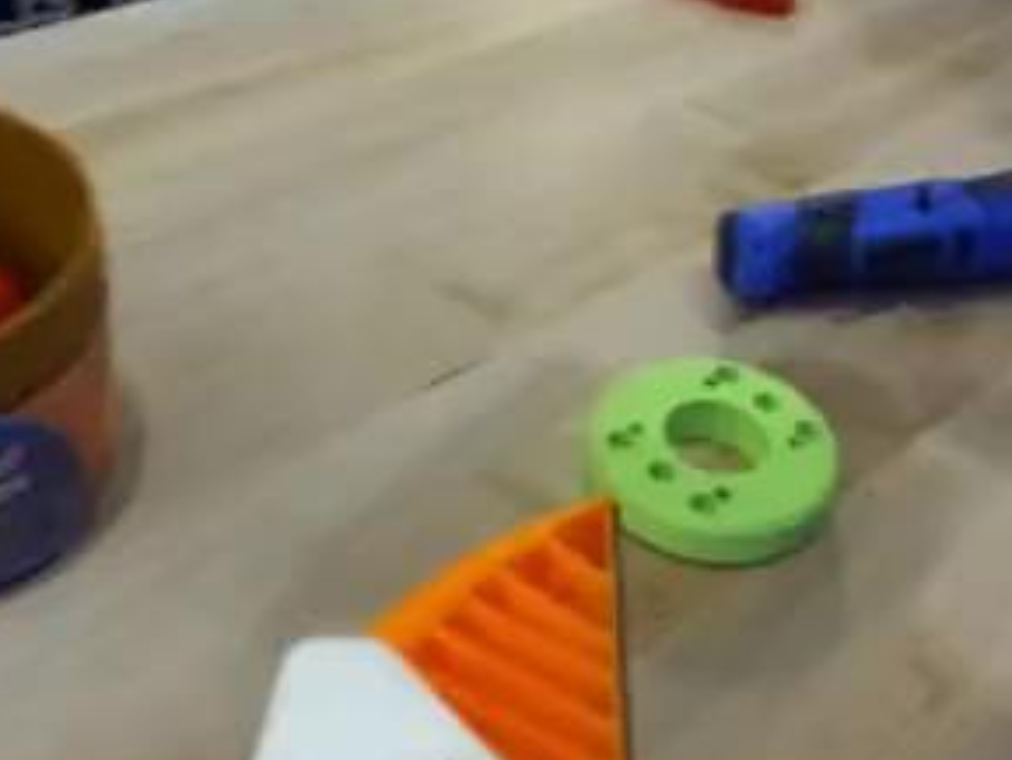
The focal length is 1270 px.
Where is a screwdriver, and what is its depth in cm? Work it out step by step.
Position in the image: (982, 232)
Edges: (932, 179), (946, 283)
Span in pixels = sqrt((946 - 932)**2 + (283 - 179)**2) = 105 px
Actual span ~ 4.4 cm
Depth = focal length * actual span / span in pixels = 1270 * 4.4 / 105 = 53.2 cm
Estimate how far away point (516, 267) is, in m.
0.534
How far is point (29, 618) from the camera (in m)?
0.381
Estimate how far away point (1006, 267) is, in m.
0.556
